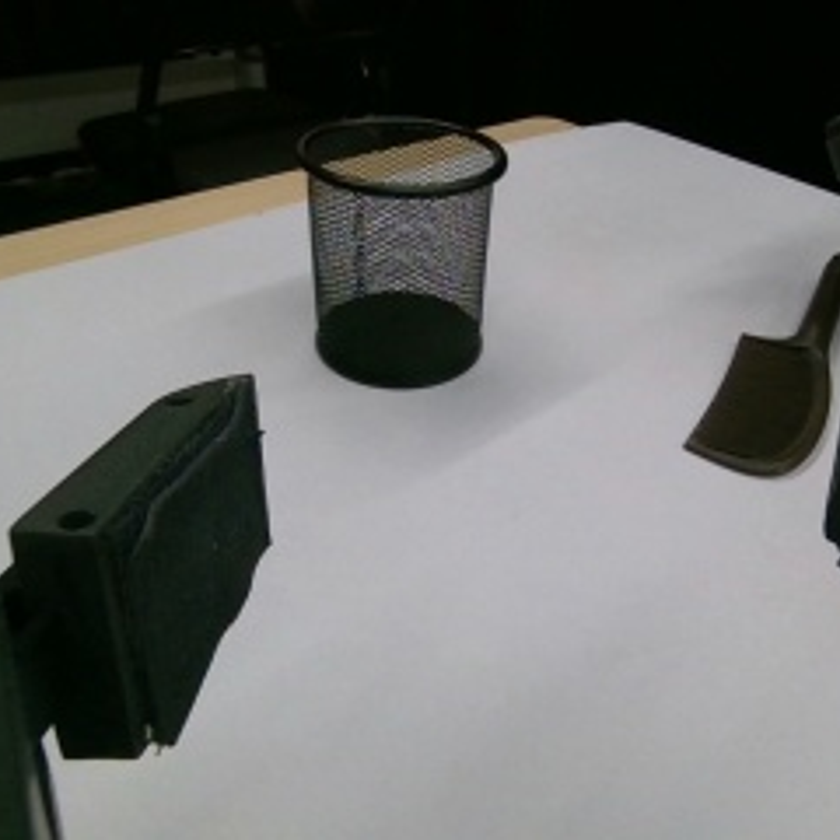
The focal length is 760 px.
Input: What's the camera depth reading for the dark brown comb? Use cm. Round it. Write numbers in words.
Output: Thirty-five centimetres
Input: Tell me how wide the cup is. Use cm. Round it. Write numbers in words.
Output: Seven centimetres
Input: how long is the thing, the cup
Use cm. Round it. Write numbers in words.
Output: Thirteen centimetres
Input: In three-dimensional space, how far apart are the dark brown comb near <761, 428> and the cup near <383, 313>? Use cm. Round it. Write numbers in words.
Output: Eighteen centimetres
